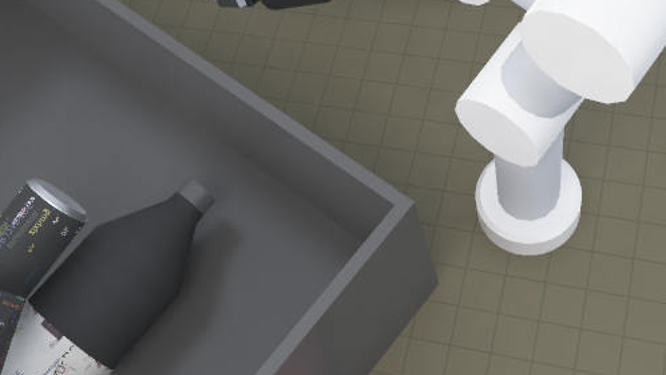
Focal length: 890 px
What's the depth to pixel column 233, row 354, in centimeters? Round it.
75 centimetres.
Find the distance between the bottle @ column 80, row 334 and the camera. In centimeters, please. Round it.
69 centimetres.
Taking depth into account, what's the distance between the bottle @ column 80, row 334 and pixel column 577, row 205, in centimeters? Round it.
40 centimetres.
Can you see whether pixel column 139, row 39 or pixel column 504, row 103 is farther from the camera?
Pixel column 139, row 39.
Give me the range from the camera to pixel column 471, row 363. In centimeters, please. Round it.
71 centimetres.
